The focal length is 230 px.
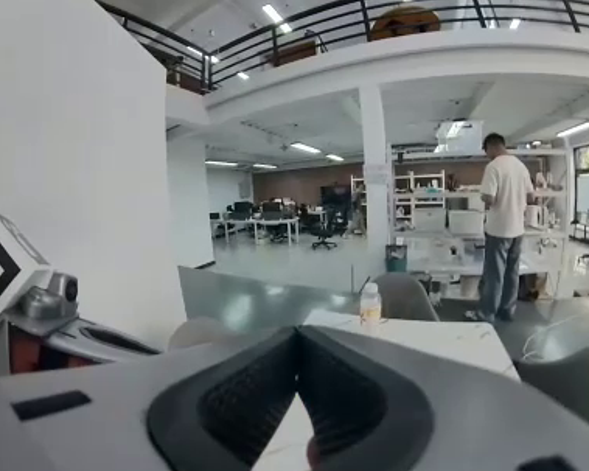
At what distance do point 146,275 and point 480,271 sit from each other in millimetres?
2946

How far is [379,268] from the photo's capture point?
8.030 ft

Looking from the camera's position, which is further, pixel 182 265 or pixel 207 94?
pixel 182 265

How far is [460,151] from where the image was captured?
2.039 meters

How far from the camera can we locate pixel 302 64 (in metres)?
2.388

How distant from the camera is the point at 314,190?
6.428m

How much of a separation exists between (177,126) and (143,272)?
3.859 m

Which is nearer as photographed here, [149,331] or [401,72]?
[149,331]

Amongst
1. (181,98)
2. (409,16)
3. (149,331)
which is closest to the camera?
(149,331)

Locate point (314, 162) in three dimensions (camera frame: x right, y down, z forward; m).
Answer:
(0.556, -1.995, 6.203)

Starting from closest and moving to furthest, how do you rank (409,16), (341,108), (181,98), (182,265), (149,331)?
(149,331) → (409,16) → (181,98) → (341,108) → (182,265)

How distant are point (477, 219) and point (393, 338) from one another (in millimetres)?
1992

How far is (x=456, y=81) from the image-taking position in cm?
187.3

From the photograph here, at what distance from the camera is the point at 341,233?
6359 mm

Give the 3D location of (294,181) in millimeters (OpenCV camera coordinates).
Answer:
(1, -1525, 6456)

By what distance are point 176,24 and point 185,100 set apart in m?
2.836

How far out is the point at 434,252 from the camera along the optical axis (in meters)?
2.595

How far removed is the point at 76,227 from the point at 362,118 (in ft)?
8.472

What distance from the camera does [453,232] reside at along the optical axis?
2205 mm

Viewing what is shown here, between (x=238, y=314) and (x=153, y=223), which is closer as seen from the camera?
(x=153, y=223)

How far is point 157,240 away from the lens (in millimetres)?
1148

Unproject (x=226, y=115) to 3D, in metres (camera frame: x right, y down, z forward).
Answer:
(-1.034, -1.791, 3.191)

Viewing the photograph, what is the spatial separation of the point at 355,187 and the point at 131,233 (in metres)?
5.634
